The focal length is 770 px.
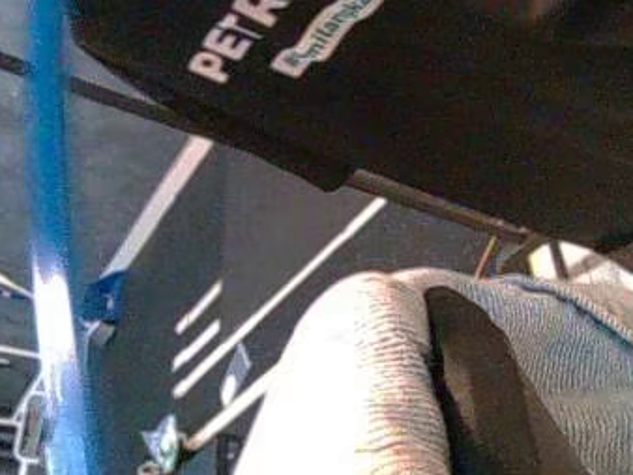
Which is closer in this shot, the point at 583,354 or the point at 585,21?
the point at 583,354

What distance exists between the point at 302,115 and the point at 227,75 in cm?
7.5

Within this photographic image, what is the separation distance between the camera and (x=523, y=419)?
7.0 centimetres

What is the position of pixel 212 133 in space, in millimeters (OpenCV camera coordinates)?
(-99, -100, 733)

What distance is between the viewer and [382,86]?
0.623 meters

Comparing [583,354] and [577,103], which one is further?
[577,103]

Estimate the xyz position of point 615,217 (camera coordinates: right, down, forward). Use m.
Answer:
(0.307, -0.020, 0.755)

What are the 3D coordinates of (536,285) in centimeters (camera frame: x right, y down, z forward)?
(3.5, 0.8, 11.7)

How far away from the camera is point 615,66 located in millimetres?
550

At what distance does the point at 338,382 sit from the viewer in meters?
0.073

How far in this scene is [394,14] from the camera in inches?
21.67

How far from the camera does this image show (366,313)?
83 millimetres

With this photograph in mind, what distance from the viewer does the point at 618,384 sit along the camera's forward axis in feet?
0.366

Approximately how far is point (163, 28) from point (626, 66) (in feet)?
1.183

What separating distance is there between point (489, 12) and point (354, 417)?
499mm

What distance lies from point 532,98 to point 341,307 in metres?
0.549

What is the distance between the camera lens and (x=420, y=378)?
74 mm

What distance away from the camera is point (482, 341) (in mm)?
79

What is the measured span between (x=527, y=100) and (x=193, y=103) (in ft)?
0.969

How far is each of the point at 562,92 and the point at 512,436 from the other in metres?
0.561
